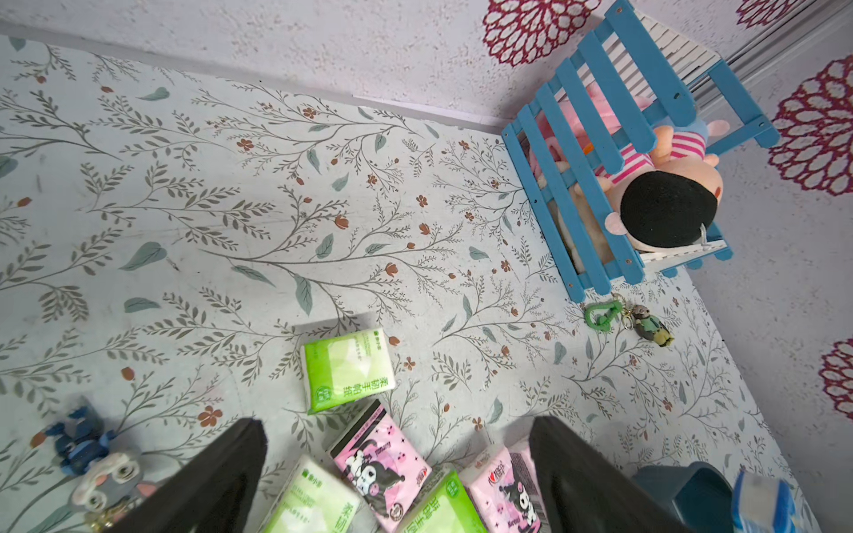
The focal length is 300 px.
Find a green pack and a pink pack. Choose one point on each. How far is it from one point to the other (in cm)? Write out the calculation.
Green pack: pixel (348, 369), depth: about 25.9 cm
Pink pack: pixel (374, 456), depth: about 24.7 cm
Difference in the image plane: about 6.9 cm
Depth difference = 25.9 - 24.7 = 1.2 cm
Straight-line distance = sqrt(difference in the image plane^2 + depth difference^2) = sqrt(6.9^2 + 1.2^2) = 7.0 cm
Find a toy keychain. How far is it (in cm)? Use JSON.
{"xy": [638, 319], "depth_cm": 47.8}
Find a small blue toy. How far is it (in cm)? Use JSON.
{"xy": [81, 448], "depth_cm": 18.5}
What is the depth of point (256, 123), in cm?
34.7
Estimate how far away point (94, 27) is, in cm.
31.6
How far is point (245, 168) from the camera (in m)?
0.320
